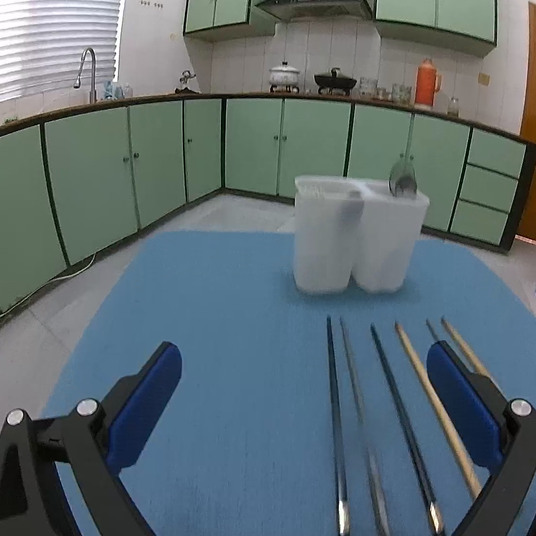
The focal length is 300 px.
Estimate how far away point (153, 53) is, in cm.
163.9
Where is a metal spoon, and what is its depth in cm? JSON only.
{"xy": [402, 180], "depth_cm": 35.3}
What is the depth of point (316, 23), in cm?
186.5
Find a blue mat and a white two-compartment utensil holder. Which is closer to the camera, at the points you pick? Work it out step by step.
Blue mat: at (215, 333), depth ~ 28.6 cm
White two-compartment utensil holder: at (359, 236), depth ~ 33.6 cm
Compare the depths: 28.6 < 33.6
Closer to the camera: blue mat
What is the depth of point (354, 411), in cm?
22.0
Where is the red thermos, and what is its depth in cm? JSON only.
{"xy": [427, 82], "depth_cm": 146.9}
